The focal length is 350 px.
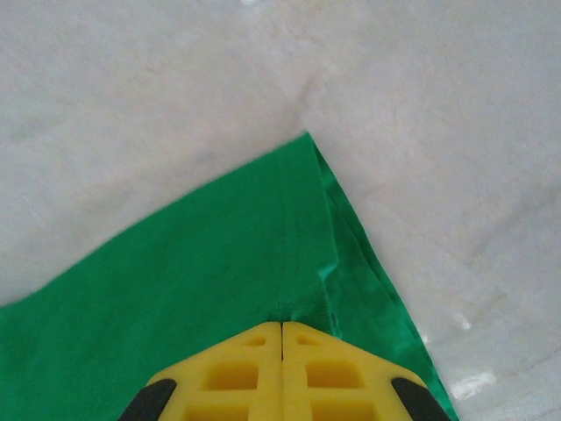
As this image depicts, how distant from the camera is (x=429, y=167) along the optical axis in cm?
17.9

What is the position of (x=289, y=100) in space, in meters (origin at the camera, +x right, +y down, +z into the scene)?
(0.007, -0.061, 0.189)

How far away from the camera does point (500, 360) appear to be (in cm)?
17.8

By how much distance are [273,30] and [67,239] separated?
178mm

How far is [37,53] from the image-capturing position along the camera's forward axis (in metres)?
0.214

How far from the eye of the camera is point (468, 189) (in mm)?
176

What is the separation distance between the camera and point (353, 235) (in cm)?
18.5

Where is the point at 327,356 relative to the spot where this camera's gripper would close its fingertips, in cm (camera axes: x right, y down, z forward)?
(0.9, -0.5, -2.2)

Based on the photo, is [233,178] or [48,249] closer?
[233,178]

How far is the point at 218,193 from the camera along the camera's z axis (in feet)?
0.642

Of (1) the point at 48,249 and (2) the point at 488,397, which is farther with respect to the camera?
(1) the point at 48,249

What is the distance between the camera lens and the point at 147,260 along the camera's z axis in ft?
0.670

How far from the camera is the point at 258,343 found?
0.263 feet

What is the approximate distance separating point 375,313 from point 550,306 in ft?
0.284

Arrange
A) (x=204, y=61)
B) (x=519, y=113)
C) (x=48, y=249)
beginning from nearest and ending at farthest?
(x=519, y=113), (x=204, y=61), (x=48, y=249)

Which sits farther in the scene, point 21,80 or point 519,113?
point 21,80

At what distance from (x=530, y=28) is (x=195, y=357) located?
21.0 cm

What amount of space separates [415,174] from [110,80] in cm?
18.6

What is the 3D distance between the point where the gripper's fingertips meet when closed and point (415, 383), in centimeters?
4.0

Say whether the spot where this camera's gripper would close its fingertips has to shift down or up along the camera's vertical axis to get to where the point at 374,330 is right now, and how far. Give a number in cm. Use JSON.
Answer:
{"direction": "down", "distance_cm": 2.8}

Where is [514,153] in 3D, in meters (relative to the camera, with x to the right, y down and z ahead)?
(0.120, -0.029, 0.172)

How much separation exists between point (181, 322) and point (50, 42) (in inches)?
7.47

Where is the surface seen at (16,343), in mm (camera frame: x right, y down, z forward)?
(-170, 86, 223)

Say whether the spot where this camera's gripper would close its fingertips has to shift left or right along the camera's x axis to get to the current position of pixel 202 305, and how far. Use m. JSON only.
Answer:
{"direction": "left", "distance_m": 0.043}

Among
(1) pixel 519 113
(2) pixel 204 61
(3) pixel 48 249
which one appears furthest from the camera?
(3) pixel 48 249

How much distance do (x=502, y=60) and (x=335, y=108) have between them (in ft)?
0.280

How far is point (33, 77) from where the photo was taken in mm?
215
